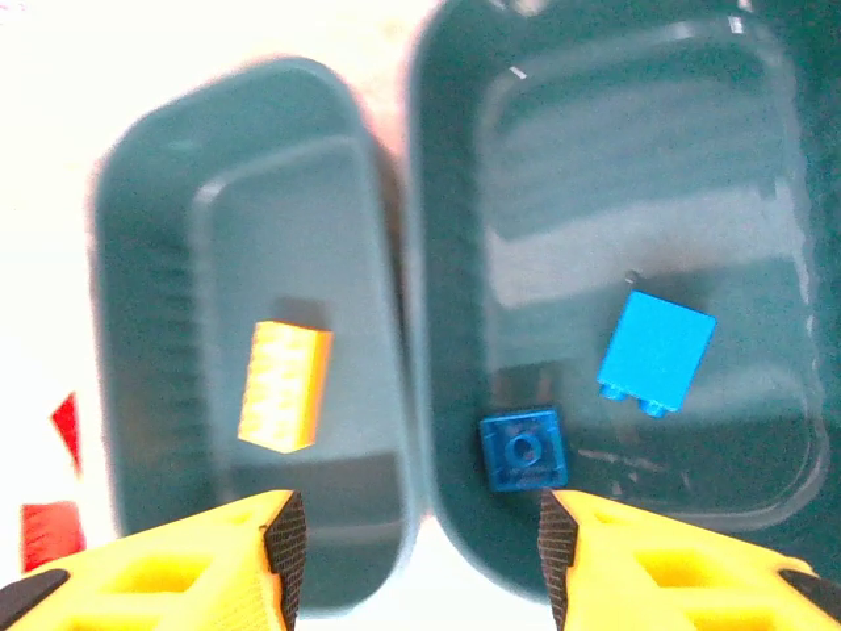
> If you listed the objects in the order a Hebrew reader scans a line, which comes first, the small orange-yellow plastic brick at x=287, y=368 or the blue lego at x=661, y=338? Return JSON.
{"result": "the blue lego"}
> To drag the small orange-yellow plastic brick at x=287, y=368 toward the middle of the image, which side of it do you hold, left or right? Return JSON.
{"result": "right"}
> If a curtain were drawn across the photo starting from the left edge, would the blue lego at x=661, y=338 be hidden before the centre is? Return JSON.
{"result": "no"}
